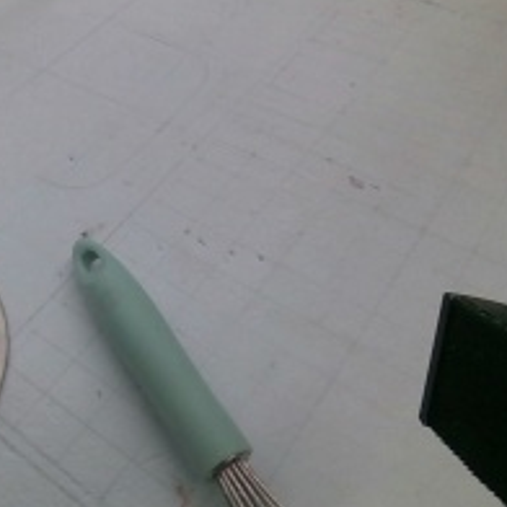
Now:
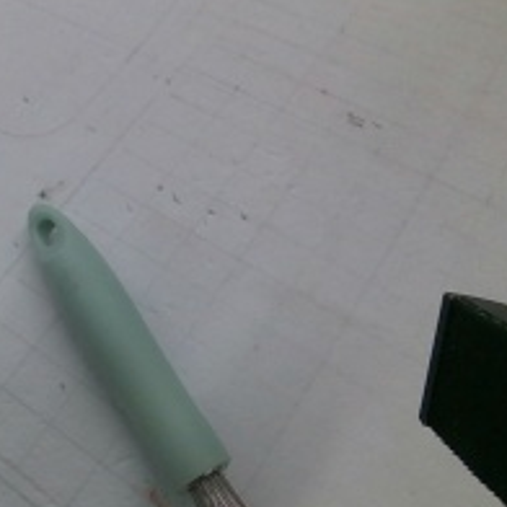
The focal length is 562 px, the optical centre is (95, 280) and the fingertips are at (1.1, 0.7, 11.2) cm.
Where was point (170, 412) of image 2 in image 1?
[197, 407]
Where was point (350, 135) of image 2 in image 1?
[352, 194]
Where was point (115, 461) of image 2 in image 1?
[146, 459]
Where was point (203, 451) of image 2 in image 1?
[225, 440]
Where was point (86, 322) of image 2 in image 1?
[123, 333]
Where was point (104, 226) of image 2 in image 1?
[138, 261]
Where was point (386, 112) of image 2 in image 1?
[383, 177]
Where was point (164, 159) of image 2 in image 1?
[190, 208]
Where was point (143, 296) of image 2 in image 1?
[172, 319]
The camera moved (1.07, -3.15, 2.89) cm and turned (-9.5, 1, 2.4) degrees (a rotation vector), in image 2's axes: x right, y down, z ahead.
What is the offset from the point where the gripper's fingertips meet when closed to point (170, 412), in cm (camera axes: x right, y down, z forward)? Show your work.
Match in image 1: (197, 407)
Lens distortion: small
Without the rotation = (197, 407) rotated by (9.5, -1, -2.4) degrees = (188, 308)
Disparity in y = 308 - 412 = -104 px
Pixels from centre = 308 - 280 = 28 px
Depth = (focal length * move down - pixels from centre * move ahead) / disparity = (562 * (-3.15) - 28 * 2.89) / (-104) = (-1770.3 - 80.92) / (-104) = -1851.22 / (-104) = 17.8 cm
Right of the camera = (x - centre x) * depth / focal length = (170 - 95) * 17.8 / 562 = 2.4 cm
Down from the camera = (y - centre y) * depth / focal length = (412 - 280) * 17.8 / 562 = 4.2 cm
Offset = (right, down, depth) - fingertips = (2.4, 4.2, 17.8) - (1.1, 0.7, 11.2) = (1.3, 3.5, 6.6) cm
Between the fingers? no
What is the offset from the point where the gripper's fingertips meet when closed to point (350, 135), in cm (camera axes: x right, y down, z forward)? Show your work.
Match in image 1: (352, 194)
Lens distortion: small
Without the rotation = (352, 194) rotated by (9.5, -1, -2.4) degrees = (345, 85)
Disparity in y = 85 - 135 = -50 px
Pixels from centre = 85 - 280 = -195 px
Depth = (focal length * move down - pixels from centre * move ahead) / disparity = (562 * (-3.15) - (-195) * 2.89) / (-50) = (-1770.3 - (-563.55)) / (-50) = -1206.75 / (-50) = 24.1 cm
Right of the camera = (x - centre x) * depth / focal length = (350 - 95) * 24.1 / 562 = 10.9 cm
Down from the camera = (y - centre y) * depth / focal length = (135 - 280) * 24.1 / 562 = -6.2 cm
Offset = (right, down, depth) - fingertips = (10.9, -6.2, 24.1) - (1.1, 0.7, 11.2) = (9.8, -6.9, 12.9) cm
Between the fingers? no
